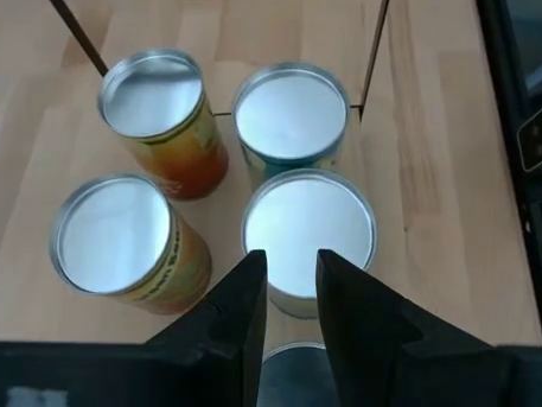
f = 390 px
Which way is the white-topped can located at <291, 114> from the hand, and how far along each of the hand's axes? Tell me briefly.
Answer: I'd say 0.4 in right, 1.0 in up and 5.1 in forward.
